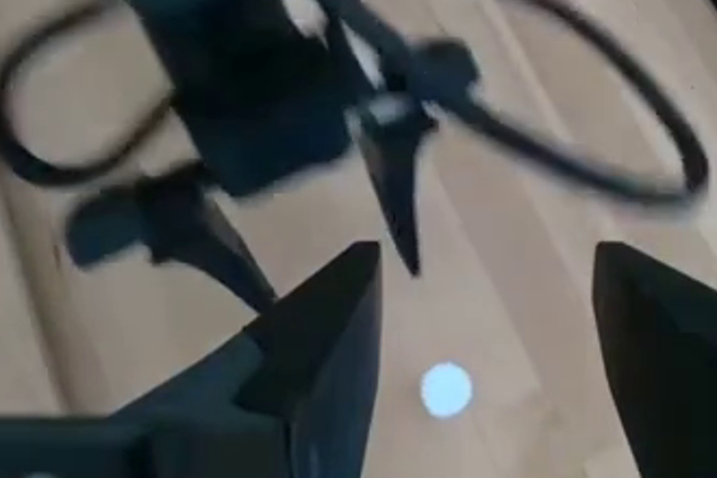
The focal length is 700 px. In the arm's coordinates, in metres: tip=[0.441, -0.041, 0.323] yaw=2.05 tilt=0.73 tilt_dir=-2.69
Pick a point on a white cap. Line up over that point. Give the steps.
White cap: at (448, 392)
Going straight down, the gripper lands at: (412, 393)
Gap right in the image ≈ 0.022 m
Gap up in the image ≈ 0.001 m
Image right, in the arm's axes = (cos(yaw), sin(yaw)) = (cos(2.05), sin(2.05)) = (-0.461, 0.887)
Image up, in the arm's axes = (-sin(yaw), cos(yaw)) = (-0.887, -0.461)
Move = gap right × image right + gap up × image up = 0.022 × (-0.461, 0.887) + 0.001 × (-0.887, -0.461) = (-0.011, 0.019) m
Goal = tip + move = (0.441, -0.041) + (-0.011, 0.019) = (0.430, -0.022) m
Length of the move = √((-0.011)² + 0.019²) = 0.022 m
Lined up before the move (within 0.02 m)? 0.022 ≥ 0.02, so no
